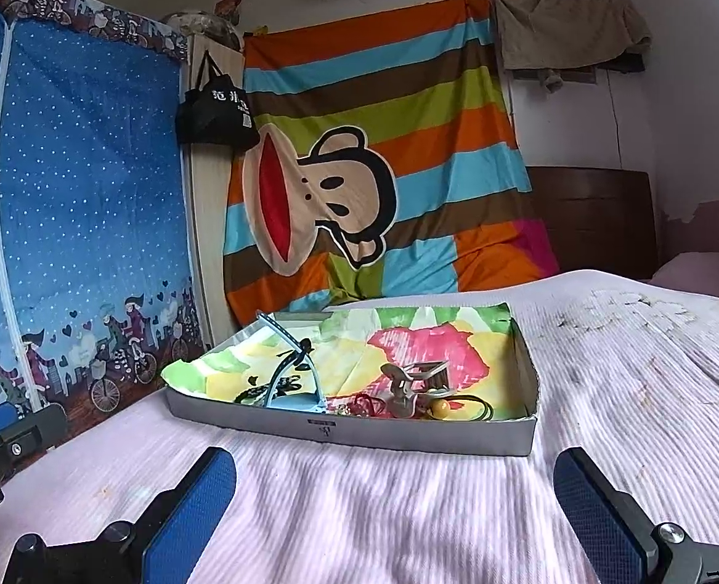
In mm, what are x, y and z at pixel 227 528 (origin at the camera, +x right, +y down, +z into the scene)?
(-90, 150, 201)

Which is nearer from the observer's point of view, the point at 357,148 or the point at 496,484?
the point at 496,484

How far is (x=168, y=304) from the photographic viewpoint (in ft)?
3.67

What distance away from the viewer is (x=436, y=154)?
5.103ft

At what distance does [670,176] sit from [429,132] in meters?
1.13

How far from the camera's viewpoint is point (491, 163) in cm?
147.9

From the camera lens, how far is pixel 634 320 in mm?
373

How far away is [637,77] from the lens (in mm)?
1307

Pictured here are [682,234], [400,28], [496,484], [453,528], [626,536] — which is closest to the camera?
[626,536]

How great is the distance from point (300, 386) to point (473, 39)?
1874 mm

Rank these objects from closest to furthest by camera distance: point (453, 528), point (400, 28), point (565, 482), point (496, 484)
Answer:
point (565, 482) → point (453, 528) → point (496, 484) → point (400, 28)

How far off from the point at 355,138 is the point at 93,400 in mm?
1464

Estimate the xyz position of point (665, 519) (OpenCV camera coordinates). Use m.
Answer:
(0.166, 0.118, 0.126)

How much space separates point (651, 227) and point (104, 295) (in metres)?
2.13

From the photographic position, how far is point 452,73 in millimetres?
1550

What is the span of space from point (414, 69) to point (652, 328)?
167.9 centimetres

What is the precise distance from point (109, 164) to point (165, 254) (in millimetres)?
365

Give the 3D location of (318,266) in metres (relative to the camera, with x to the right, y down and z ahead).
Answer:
(-0.156, -0.098, 1.431)

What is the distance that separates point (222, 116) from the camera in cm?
124.5

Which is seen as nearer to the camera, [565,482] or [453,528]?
[565,482]

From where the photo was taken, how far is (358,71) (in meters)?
1.62

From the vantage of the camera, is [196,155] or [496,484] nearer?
[496,484]

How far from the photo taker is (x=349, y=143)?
1654 mm
